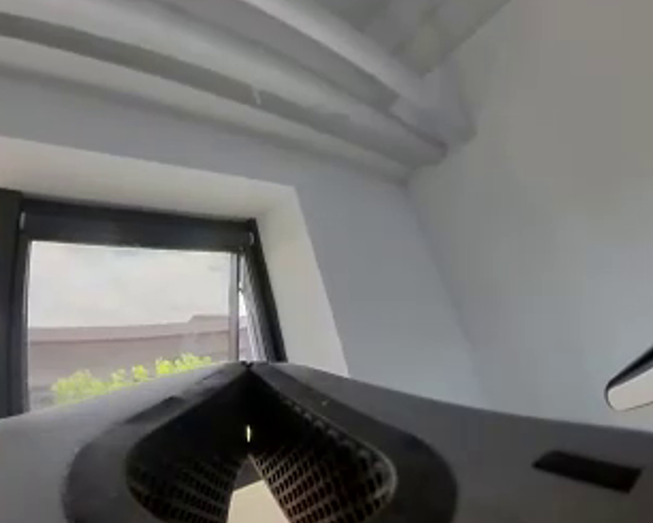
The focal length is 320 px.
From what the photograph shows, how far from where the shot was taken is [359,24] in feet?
6.928

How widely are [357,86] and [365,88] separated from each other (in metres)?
0.041

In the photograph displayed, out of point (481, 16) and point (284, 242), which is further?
point (481, 16)

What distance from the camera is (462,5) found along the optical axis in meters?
1.665

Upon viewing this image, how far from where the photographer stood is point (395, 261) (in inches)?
58.10

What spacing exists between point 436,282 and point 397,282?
1.335 ft

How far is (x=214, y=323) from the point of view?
113.9cm

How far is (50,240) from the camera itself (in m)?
0.707

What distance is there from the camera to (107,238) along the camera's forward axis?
33.05 inches

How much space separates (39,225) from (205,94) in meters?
0.646

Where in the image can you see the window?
(120,308)

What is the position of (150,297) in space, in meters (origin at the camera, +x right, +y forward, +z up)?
(-0.576, 0.972, -0.137)

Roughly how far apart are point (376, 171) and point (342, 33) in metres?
0.947

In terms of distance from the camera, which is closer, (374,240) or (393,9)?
(374,240)

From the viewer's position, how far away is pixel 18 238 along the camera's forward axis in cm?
62.7

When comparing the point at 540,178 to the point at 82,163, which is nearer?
the point at 82,163

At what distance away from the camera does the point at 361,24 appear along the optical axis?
6.957ft

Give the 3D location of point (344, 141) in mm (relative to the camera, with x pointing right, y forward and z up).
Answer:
(93, 1362, 515)
